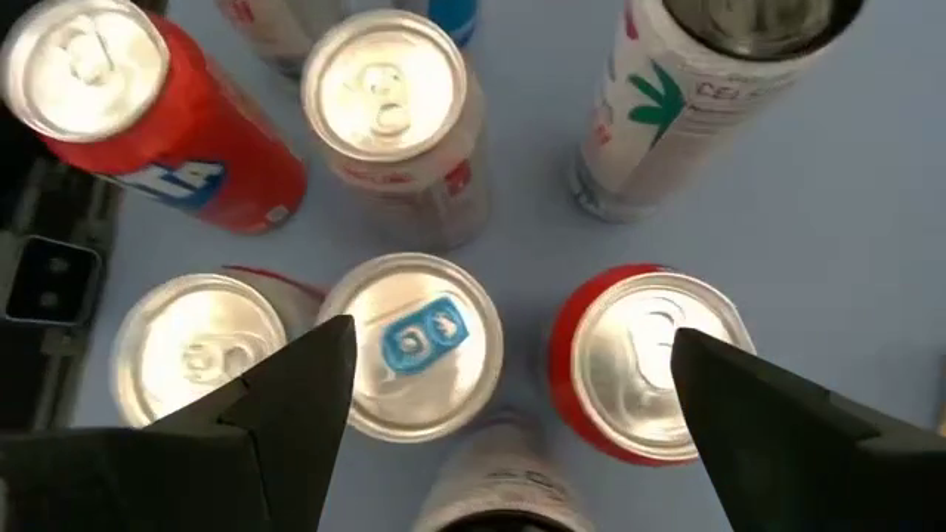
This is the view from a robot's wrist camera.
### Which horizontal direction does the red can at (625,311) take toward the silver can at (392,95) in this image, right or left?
left

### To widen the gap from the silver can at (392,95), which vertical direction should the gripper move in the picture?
down

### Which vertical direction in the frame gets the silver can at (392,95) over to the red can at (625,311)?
down

